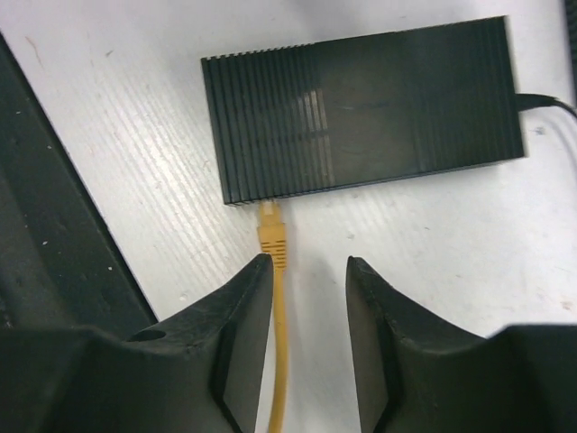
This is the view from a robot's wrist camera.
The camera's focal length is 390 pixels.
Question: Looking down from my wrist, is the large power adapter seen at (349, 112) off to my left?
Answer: no

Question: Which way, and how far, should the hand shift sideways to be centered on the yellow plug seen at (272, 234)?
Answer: 1.8 cm left

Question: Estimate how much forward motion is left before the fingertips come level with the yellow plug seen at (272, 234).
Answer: around 3.3 cm

